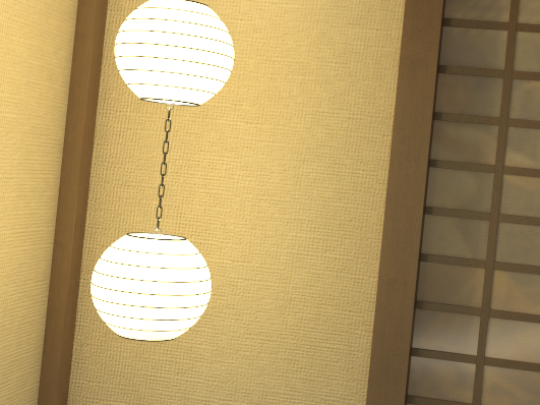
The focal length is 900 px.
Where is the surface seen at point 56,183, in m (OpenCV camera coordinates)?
(-0.80, -0.07, 3.47)

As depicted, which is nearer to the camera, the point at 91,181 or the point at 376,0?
the point at 376,0

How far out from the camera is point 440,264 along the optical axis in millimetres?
3396

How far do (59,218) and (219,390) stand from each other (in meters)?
0.89

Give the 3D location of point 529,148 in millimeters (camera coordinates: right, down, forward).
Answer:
(972, -203, 3314)

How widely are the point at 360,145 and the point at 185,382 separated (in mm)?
1120

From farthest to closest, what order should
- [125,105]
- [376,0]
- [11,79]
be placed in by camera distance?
[125,105], [376,0], [11,79]

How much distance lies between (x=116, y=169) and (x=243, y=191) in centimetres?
51

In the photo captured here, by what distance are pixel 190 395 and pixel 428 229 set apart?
1.10 meters

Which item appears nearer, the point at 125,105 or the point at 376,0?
the point at 376,0

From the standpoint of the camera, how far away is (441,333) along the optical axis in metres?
3.40

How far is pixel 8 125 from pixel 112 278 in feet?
2.49

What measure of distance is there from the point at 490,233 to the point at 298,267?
733 mm

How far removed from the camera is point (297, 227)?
3388 mm

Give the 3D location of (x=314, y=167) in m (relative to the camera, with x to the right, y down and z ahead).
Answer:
(0.17, -0.13, 3.37)

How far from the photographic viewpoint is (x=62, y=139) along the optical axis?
137 inches

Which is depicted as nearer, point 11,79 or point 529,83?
point 11,79

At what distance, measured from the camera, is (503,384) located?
3.35m

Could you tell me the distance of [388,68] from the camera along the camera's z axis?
3299 millimetres

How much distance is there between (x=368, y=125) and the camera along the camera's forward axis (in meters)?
3.32

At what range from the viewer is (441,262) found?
133 inches

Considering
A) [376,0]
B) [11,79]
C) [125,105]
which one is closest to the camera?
[11,79]

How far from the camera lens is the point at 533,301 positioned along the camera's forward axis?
332 cm
